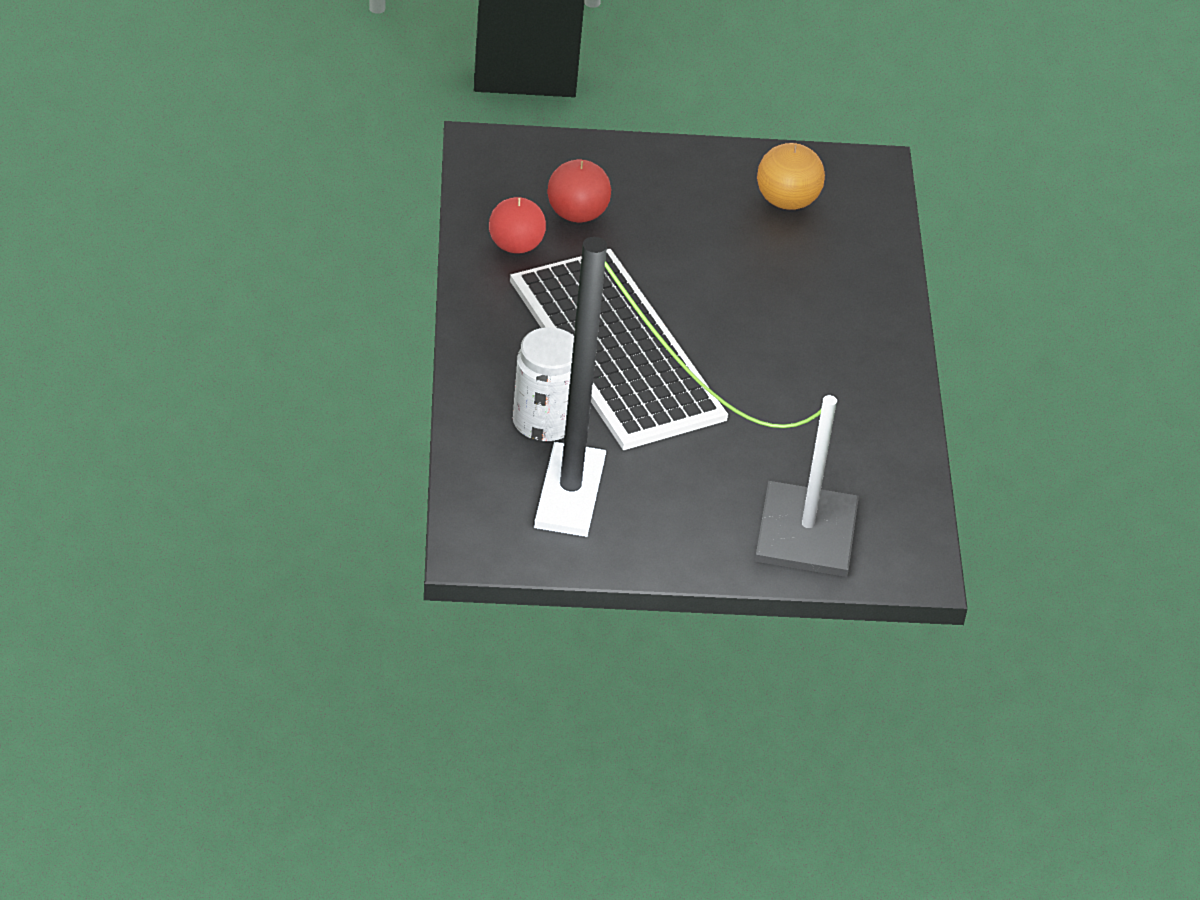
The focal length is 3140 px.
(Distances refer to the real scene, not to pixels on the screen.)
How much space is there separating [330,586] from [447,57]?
1255 millimetres

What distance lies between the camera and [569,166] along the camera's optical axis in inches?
146.37

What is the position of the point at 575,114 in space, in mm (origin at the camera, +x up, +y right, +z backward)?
(567, -41, -5302)

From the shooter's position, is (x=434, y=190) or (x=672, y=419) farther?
(x=434, y=190)

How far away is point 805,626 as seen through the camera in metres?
4.505

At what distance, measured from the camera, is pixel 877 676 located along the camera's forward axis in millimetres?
4447

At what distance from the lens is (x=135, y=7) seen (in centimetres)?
541.9

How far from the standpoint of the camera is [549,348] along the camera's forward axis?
11.215ft

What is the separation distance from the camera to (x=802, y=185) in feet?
12.297

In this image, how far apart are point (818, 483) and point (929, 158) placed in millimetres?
2040

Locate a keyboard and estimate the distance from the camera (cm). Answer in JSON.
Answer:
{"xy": [625, 355], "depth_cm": 356.5}

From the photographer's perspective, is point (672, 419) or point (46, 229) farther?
point (46, 229)

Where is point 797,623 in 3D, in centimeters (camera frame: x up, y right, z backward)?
(-24.9, 28.4, -450.8)

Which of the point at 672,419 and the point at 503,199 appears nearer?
the point at 672,419

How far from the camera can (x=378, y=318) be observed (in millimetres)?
4901

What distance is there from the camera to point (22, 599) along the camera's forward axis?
442.6 cm

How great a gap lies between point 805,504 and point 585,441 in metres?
0.247

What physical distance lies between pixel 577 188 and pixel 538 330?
0.320 m
